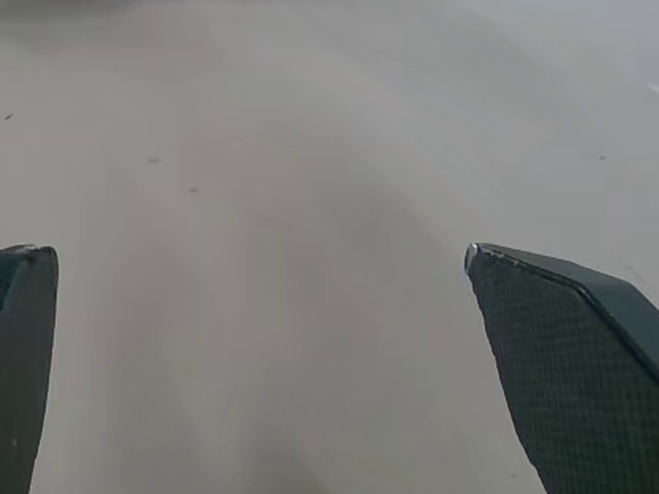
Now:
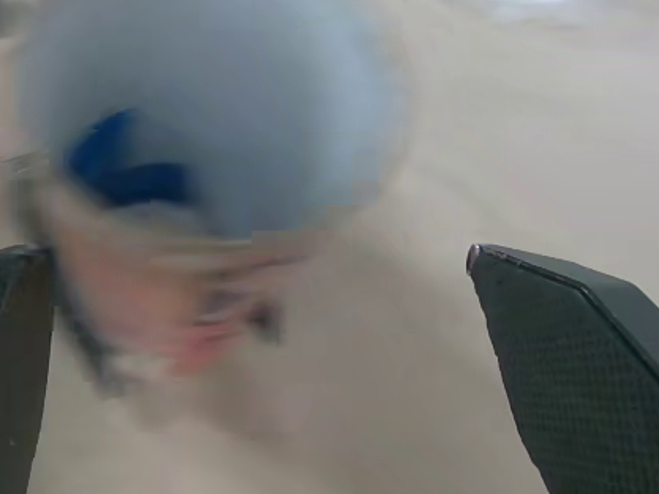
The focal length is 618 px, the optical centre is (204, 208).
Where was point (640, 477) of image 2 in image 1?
on the gripper
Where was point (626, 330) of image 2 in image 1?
on the gripper
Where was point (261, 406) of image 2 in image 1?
out of view
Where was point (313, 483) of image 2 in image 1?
out of view
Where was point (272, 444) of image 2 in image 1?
out of view
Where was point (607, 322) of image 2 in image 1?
on the gripper
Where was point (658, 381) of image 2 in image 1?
on the gripper
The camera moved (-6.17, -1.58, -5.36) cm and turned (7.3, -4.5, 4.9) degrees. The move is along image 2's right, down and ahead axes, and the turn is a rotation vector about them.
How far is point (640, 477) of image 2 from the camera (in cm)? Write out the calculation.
In image 1: it moves with the camera, so can't triangulate
Estimated depth ≈ 6.4 cm
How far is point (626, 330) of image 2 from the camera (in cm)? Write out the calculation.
In image 1: it moves with the camera, so can't triangulate
Estimated depth ≈ 6.8 cm
